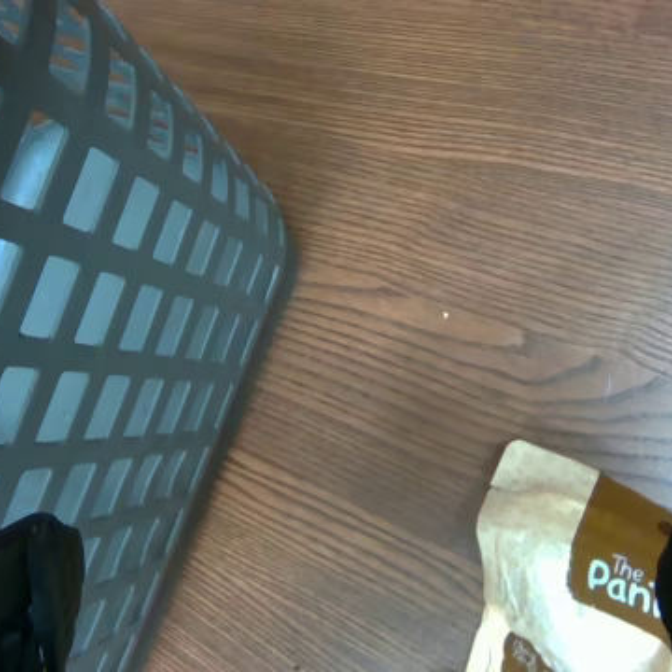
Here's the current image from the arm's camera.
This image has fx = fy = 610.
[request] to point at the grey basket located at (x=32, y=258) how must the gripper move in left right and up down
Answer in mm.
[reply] For the TCP to aim directly at the grey basket, the required in-plane correction is 96 millimetres left and 15 millimetres up.
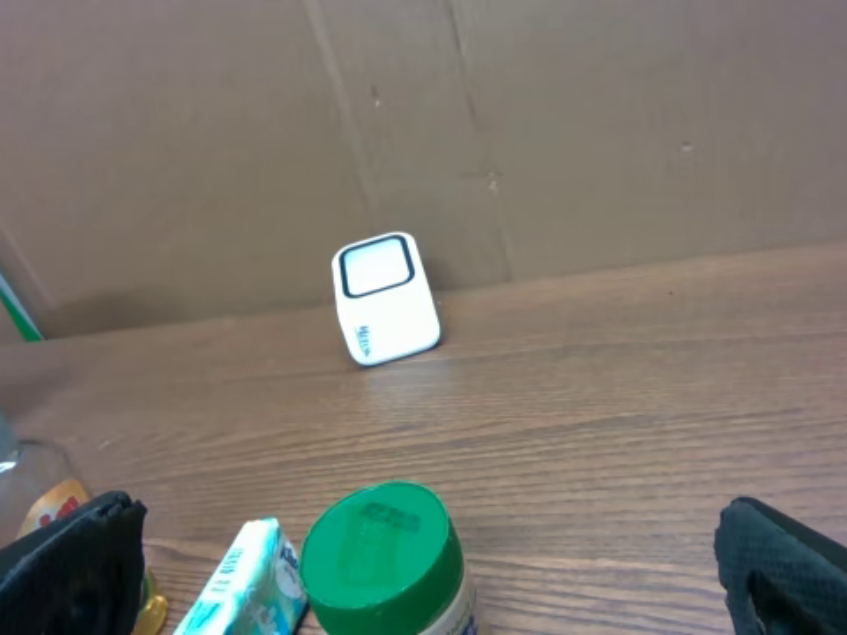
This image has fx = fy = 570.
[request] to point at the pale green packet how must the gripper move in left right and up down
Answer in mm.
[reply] For the TCP to aim directly at the pale green packet, the required in-plane correction is 94 millimetres left and 168 millimetres down.
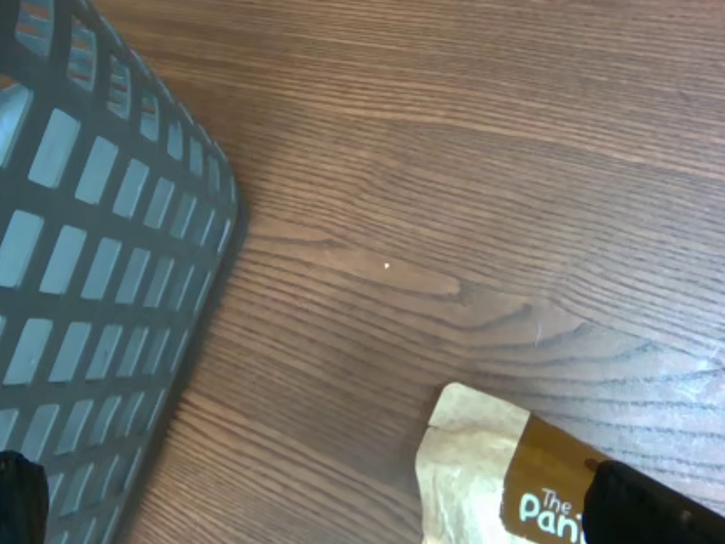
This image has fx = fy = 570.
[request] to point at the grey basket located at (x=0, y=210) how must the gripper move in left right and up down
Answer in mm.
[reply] For the TCP to aim directly at the grey basket, the required in-plane correction is 96 millimetres left and 16 millimetres up.
